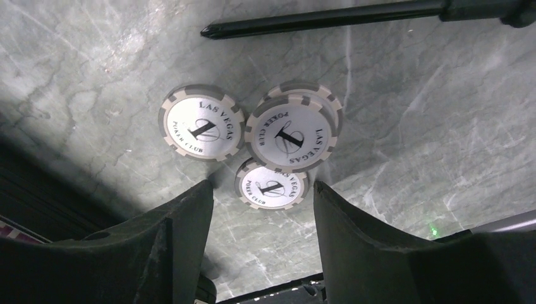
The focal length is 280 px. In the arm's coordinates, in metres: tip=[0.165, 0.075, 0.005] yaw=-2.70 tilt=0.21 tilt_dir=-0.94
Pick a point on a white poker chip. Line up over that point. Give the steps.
White poker chip: at (201, 120)
Going straight down, the gripper lands at: (262, 185)
Error right in the picture ~ -0.026 m
Error up in the picture ~ 0.042 m
Picture right, in the arm's axes = (cos(yaw), sin(yaw)) = (cos(-2.70), sin(-2.70)) = (-0.904, -0.427)
Picture up, in the arm's axes = (-sin(yaw), cos(yaw)) = (0.427, -0.904)
Move = error right * picture right + error up * picture up = -0.026 * (-0.904, -0.427) + 0.042 * (0.427, -0.904) = (0.041, -0.027) m
Goal = tip + move = (0.165, 0.075) + (0.041, -0.027) = (0.206, 0.048) m
Distance to move = sqrt(0.041**2 + (-0.027)**2) = 0.049 m
Lined up before the move (within 0.02 m)? 0.049 >= 0.02, so no
